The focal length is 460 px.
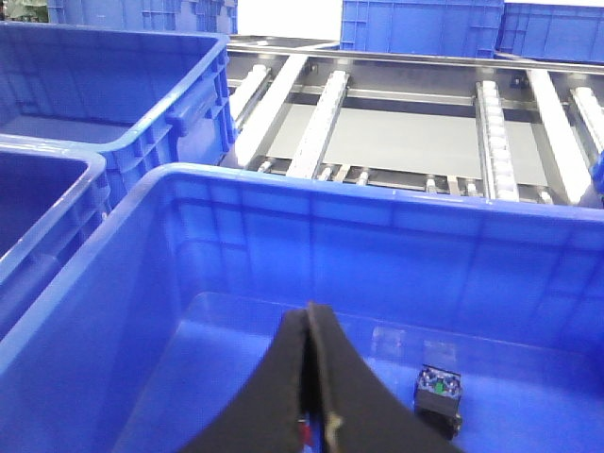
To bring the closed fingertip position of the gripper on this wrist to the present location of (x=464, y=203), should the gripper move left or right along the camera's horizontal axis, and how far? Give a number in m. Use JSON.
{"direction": "right", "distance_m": 0.119}

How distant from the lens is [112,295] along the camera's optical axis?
0.343 m

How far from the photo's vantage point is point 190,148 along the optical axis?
577 mm

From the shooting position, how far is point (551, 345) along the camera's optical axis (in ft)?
1.378

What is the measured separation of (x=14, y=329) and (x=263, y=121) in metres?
0.610

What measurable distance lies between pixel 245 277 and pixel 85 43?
486 millimetres

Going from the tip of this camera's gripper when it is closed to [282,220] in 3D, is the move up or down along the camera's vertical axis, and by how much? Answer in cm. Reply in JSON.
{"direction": "up", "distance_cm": 2.9}

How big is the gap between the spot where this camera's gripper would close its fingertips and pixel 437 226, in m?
0.269

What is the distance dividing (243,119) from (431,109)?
40.9cm

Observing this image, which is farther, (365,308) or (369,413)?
(365,308)

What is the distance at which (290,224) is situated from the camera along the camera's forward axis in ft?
1.312

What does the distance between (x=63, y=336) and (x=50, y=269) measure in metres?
0.065

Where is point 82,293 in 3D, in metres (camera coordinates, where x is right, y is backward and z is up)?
(-0.148, -0.309, -0.051)

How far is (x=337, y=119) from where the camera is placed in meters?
0.918

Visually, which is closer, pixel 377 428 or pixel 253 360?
pixel 377 428

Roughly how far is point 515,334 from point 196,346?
11.58 inches

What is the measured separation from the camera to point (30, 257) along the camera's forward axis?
0.321 m

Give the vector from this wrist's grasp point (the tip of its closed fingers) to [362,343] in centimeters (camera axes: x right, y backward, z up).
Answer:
(5.3, -31.8, -8.7)

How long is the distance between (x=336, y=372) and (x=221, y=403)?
1.143 ft

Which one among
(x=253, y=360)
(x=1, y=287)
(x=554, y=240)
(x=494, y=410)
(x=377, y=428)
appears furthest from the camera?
(x=253, y=360)

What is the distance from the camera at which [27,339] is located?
26.8 cm

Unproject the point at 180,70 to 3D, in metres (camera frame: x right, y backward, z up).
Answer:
(-0.186, -0.693, 0.218)

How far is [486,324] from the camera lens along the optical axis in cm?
42.1

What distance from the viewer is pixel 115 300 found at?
348mm

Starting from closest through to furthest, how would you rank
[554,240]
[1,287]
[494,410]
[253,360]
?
[1,287], [554,240], [494,410], [253,360]

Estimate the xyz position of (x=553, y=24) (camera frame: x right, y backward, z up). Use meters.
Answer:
(0.616, -1.159, 0.479)

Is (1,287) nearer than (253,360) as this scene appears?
Yes
